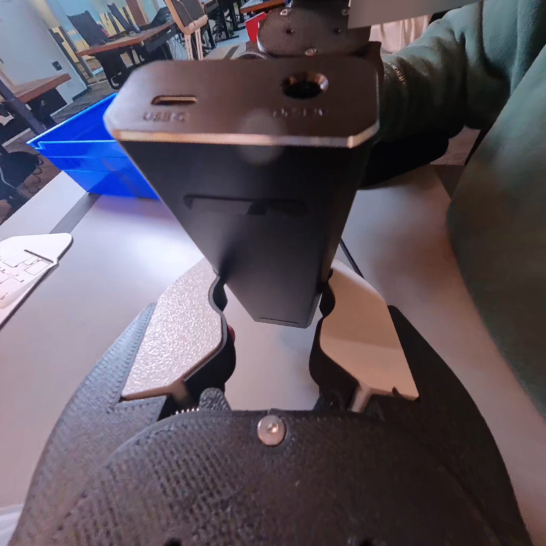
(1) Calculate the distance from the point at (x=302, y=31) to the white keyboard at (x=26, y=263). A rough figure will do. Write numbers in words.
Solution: Four hundred fifty-four millimetres
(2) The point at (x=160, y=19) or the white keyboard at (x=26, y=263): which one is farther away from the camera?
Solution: The point at (x=160, y=19)
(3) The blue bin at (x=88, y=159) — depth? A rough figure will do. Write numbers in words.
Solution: Three hundred fifty-five millimetres
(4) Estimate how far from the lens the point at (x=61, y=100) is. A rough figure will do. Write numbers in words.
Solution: One thousand five hundred ninety millimetres
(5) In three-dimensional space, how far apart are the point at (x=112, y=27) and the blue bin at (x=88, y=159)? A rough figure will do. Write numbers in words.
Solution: Five thousand eight hundred forty-four millimetres
